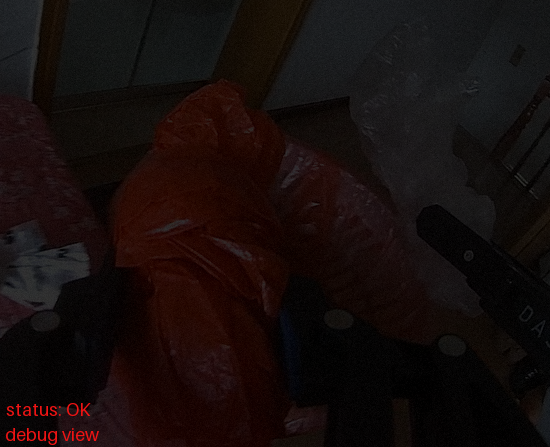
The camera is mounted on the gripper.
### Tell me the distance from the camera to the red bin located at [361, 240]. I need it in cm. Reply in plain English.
Its depth is about 41.3 cm.

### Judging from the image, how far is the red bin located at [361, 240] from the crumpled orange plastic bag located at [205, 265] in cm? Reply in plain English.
Estimated: 33.6 cm.

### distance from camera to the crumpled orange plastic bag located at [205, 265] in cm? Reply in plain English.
Somewhere near 9.4 cm.

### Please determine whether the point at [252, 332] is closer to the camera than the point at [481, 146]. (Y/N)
Y

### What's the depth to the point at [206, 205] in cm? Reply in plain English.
It's about 10.2 cm away.

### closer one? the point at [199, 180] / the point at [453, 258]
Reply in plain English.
The point at [199, 180], by the look of it.

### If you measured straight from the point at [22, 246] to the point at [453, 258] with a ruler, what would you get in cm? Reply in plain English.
22.2 cm or so.

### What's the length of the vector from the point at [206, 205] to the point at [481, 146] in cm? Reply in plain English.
Looks like 425.1 cm.

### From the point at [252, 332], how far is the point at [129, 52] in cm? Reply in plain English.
Looks like 145.5 cm.

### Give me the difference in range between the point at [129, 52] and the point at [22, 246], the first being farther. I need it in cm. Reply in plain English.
The point at [129, 52] sits 109.1 cm further back.

